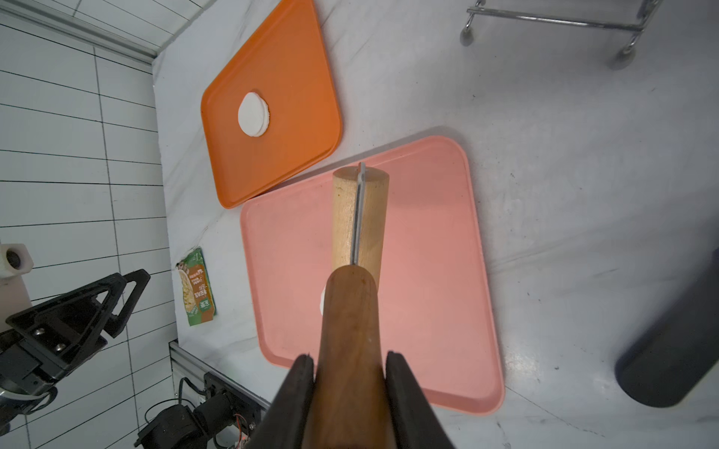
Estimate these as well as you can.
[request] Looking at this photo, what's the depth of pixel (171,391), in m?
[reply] 0.716 metres
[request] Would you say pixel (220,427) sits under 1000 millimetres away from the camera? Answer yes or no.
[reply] yes
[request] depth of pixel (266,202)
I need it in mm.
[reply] 435 millimetres
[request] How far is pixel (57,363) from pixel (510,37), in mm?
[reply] 480 millimetres
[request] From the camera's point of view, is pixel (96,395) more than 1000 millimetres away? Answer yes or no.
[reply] no
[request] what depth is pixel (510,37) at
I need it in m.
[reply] 0.227 metres
